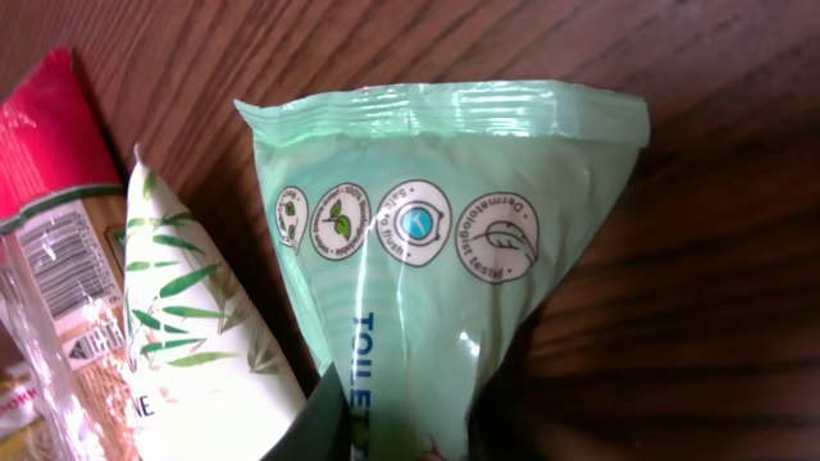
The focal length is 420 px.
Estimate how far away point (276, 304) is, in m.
0.137
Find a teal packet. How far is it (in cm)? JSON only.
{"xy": [442, 186], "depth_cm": 7.5}
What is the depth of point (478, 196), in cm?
7.3
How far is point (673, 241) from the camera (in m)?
0.074
